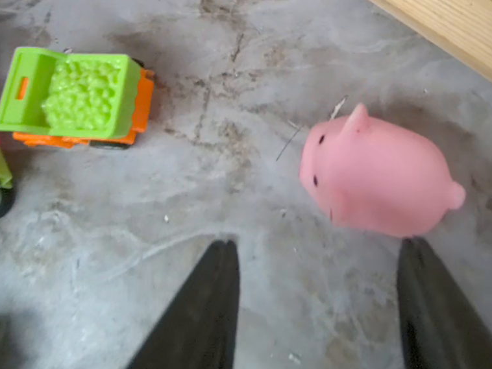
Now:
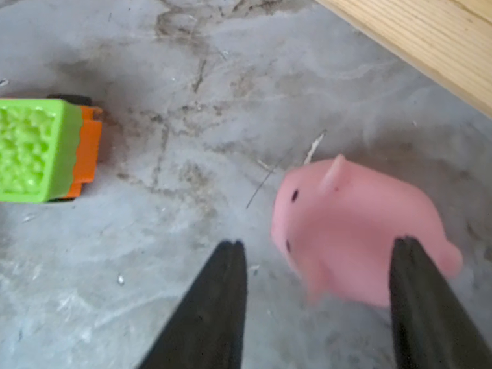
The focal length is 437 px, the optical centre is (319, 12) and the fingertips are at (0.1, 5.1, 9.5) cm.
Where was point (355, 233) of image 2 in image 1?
[373, 175]
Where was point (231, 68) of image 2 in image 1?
[265, 41]
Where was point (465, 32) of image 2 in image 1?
[470, 6]
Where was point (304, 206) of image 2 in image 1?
[329, 147]
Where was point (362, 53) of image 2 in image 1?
[380, 31]
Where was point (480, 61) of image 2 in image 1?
[482, 30]
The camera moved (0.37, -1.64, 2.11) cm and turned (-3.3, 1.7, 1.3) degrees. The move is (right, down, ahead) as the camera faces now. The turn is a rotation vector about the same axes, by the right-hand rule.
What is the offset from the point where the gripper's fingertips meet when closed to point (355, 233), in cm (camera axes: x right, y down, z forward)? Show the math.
Match in image 1: (373, 175)
Lens distortion: small
Without the rotation = (373, 175) rotated by (3.3, -1.7, -1.3) degrees = (362, 145)
Shift in y = 145 − 233 = -88 px
Pixels from centre = 145 − 12 = 133 px
Depth = (focal length × move down − pixels from centre × move ahead) / shift = (437 × (-1.64) − 133 × 2.11) / (-88) = (-716.68 − 280.63) / (-88) = -997.31 / (-88) = 11.3 cm
Right of the camera ≈ 0.9 cm
Down from the camera ≈ 5.3 cm
From the fingertips = (right, down, depth) − fingertips = (0.9, 5.3, 11.3) − (0.1, 5.1, 9.5) = (0.8, 0.2, 1.8) cm
Between the fingers? maybe
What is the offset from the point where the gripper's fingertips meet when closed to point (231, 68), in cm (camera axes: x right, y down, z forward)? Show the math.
Match in image 1: (265, 41)
Lens distortion: small
Without the rotation = (265, 41) rotated by (3.3, -1.7, -1.3) degrees = (252, 17)
Shift in y = 17 − 68 = -51 px
Pixels from centre = 17 − 12 = 5 px
Depth = (focal length × move down − pixels from centre × move ahead) / shift = (437 × (-1.64) − 5 × 2.11) / (-51) = (-716.68 − 10.55) / (-51) = -727.23 / (-51) = 14.3 cm
Right of the camera = (x − centre x) × depth / focal length = (231 − 319) × 14.3 / 437 = -2.9 cm
Down from the camera = (y − centre y) × depth / focal length = (68 − 12) × 14.3 / 437 = 1.8 cm
From the fingertips = (right, down, depth) − fingertips = (-2.9, 1.8, 14.3) − (0.1, 5.1, 9.5) = (-3.0, -3.3, 4.8) cm
Between the fingers? no
